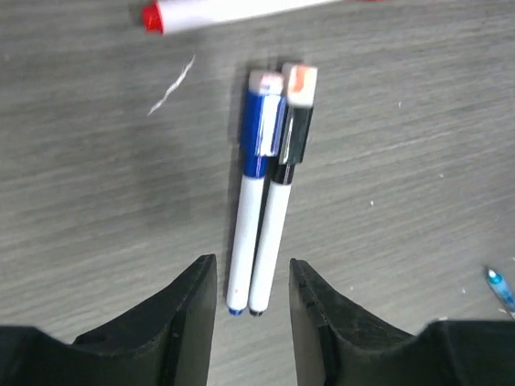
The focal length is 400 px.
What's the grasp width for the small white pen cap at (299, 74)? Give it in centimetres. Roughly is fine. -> 1 centimetre
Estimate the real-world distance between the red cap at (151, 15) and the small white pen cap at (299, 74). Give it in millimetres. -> 54 millimetres
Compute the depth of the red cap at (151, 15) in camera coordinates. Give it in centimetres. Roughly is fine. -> 12 centimetres
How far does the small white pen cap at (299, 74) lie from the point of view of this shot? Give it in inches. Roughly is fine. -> 6 inches
